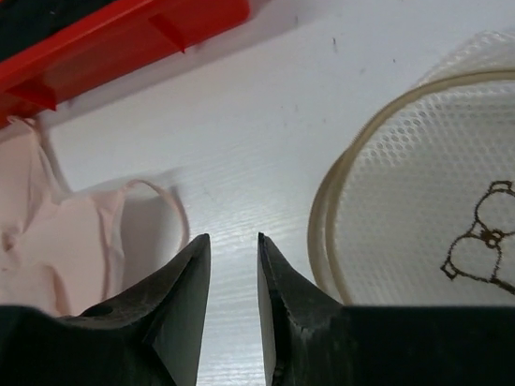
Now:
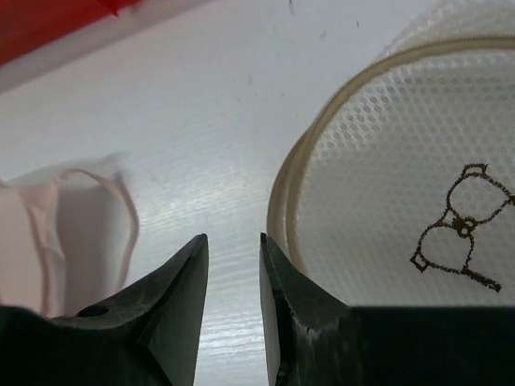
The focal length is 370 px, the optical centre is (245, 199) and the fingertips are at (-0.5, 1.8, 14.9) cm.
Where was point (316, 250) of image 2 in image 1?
[352, 256]
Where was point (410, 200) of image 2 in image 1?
[440, 213]
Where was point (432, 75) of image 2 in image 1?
[460, 102]
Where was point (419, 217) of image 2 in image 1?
[449, 229]
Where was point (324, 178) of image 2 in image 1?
[361, 191]
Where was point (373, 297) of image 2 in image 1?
[404, 303]
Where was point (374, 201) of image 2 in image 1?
[406, 213]
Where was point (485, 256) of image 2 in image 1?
[512, 266]
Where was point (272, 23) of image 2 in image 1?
[317, 60]
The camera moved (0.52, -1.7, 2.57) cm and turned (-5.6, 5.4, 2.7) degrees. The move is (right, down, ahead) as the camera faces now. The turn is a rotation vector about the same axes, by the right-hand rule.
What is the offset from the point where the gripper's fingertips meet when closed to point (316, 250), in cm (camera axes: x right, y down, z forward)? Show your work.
In image 1: (352, 256)
Lens distortion: small
Without the rotation = (352, 256) rotated by (5.6, -5.4, -2.7) degrees = (316, 214)
Disparity in y = 214 − 250 = -36 px
Pixels from centre = 214 − 199 = 15 px
Depth = (focal length × move down − pixels from centre × move ahead) ÷ disparity = (370 × (-1.7) − 15 × 2.57) ÷ (-36) = (-629 − 38.55) ÷ (-36) = -667.55 ÷ (-36) = 18.5 cm
Right of the camera = (x − centre x) × depth ÷ focal length = (316 − 245) × 18.5 ÷ 370 = 3.5 cm
Down from the camera = (y − centre y) × depth ÷ focal length = (250 − 199) × 18.5 ÷ 370 = 2.5 cm
From the fingertips = (right, down, depth) − fingertips = (3.5, 2.5, 18.5) − (-0.5, 1.8, 14.9) = (4.0, 0.7, 3.6) cm
Between the fingers? no
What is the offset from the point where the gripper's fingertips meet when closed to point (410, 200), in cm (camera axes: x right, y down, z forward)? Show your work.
In image 1: (440, 213)
Lens distortion: small
Without the rotation = (440, 213) rotated by (5.6, -5.4, -2.7) degrees = (397, 169)
Disparity in y = 169 − 200 = -31 px
Pixels from centre = 169 − 199 = -30 px
Depth = (focal length × move down − pixels from centre × move ahead) ÷ disparity = (370 × (-1.7) − (-30) × 2.57) ÷ (-31) = (-629 − (-77.1)) ÷ (-31) = -551.9 ÷ (-31) = 17.8 cm
Right of the camera = (x − centre x) × depth ÷ focal length = (410 − 245) × 17.8 ÷ 370 = 7.9 cm
Down from the camera = (y − centre y) × depth ÷ focal length = (200 − 199) × 17.8 ÷ 370 = 0.0 cm
From the fingertips = (right, down, depth) − fingertips = (7.9, 0.0, 17.8) − (-0.5, 1.8, 14.9) = (8.4, -1.8, 2.9) cm
Between the fingers? no
